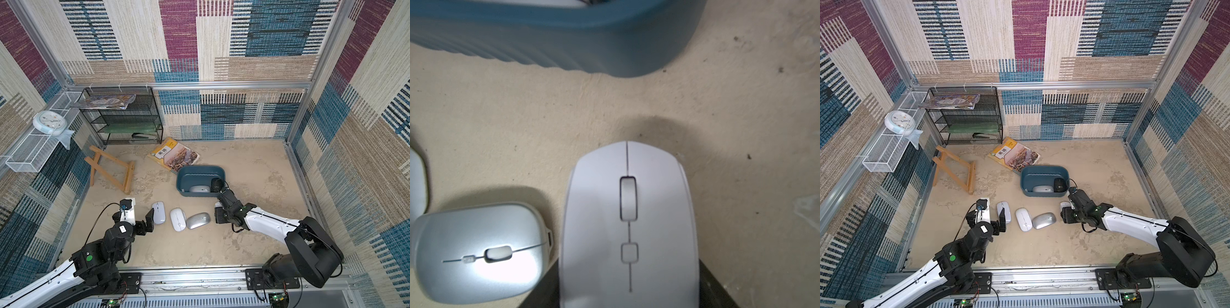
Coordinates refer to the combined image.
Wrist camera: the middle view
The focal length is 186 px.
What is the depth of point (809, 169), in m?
0.101
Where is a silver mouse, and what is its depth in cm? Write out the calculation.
Location: (480, 252)
Opposite edges: (414, 264), (553, 242)
Size in pixels = √((553 − 414)² + (264 − 242)²) = 141 px
Physical size ≈ 9.6 cm
Depth = focal length × physical size ÷ size in pixels = 186 × 9.6 ÷ 141 = 12.7 cm
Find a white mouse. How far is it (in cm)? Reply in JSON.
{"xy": [629, 217], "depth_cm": 7.0}
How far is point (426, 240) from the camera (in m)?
0.123
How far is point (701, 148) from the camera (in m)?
0.111
